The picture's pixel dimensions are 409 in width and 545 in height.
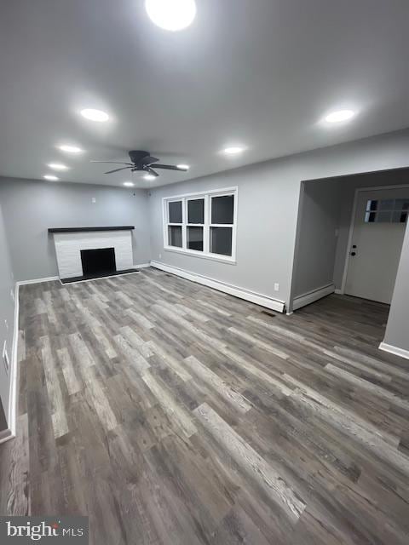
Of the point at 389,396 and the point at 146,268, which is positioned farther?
the point at 146,268

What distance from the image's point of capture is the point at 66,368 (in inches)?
88.9

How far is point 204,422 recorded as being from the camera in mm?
1657

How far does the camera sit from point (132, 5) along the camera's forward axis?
0.91 meters

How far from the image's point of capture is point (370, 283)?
412 centimetres

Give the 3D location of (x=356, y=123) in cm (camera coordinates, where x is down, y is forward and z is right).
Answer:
(-140, 203, 143)

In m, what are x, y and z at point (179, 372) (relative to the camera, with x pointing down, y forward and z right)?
(1.01, 2.19, -0.25)

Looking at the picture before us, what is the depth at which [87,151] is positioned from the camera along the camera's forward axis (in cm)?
293

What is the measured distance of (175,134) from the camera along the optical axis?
2352mm

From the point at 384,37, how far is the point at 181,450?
2625mm

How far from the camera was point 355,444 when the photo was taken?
1.51m

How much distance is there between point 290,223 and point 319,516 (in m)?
3.05

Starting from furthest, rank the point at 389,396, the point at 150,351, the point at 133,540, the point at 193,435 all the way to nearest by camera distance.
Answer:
the point at 150,351
the point at 389,396
the point at 193,435
the point at 133,540

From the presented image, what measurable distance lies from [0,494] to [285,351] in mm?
2498

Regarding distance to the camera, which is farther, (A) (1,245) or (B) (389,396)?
(A) (1,245)

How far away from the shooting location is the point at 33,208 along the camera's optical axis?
5000 millimetres

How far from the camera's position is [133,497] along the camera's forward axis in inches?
47.5

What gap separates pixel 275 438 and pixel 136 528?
972mm

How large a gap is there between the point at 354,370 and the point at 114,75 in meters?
3.23

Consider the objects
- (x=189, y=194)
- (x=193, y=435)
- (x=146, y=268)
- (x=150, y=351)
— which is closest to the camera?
(x=193, y=435)

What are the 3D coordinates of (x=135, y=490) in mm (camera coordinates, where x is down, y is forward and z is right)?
(1250, 1237, -397)

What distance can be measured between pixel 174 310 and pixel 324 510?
2834 millimetres

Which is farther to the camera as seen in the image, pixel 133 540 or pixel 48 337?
pixel 48 337
